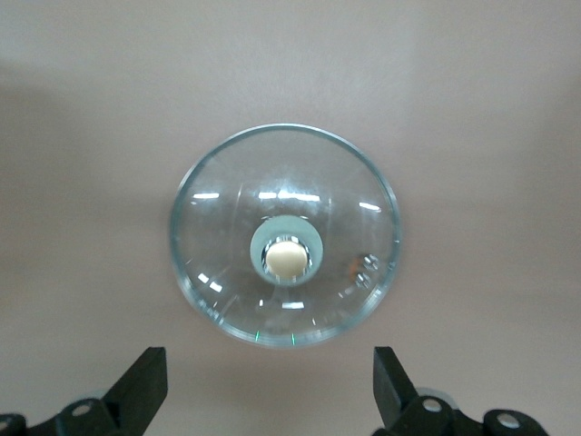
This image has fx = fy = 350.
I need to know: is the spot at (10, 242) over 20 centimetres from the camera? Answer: yes
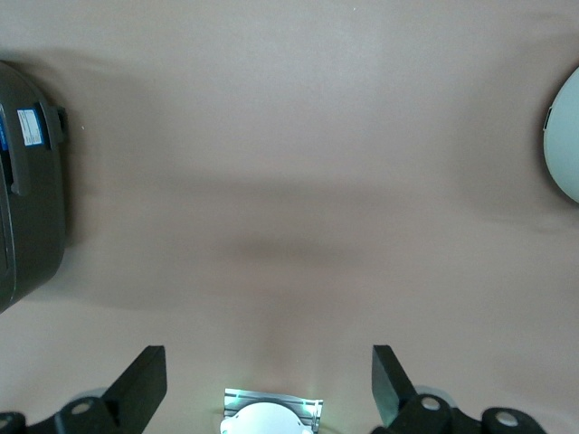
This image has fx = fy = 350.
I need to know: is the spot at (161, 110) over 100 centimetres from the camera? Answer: no
